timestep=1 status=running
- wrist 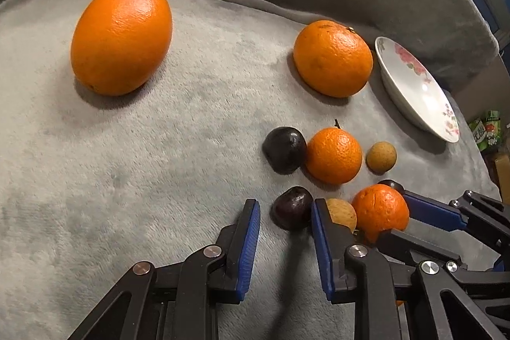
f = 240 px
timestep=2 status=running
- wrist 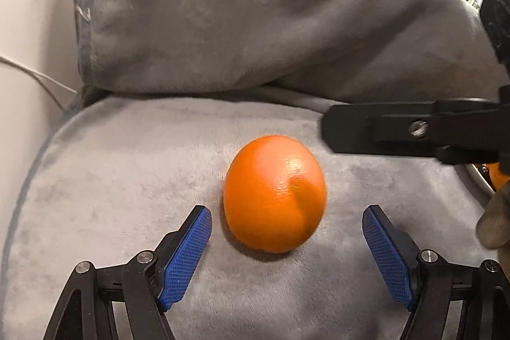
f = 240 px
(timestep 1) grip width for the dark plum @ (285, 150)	2.6 centimetres.
